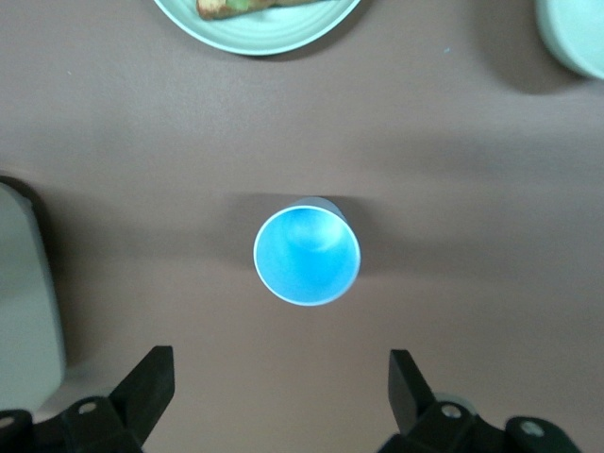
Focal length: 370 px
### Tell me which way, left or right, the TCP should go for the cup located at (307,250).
right

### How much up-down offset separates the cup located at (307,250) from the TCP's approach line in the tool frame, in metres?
0.027 up

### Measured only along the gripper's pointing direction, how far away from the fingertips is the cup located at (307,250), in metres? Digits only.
0.187

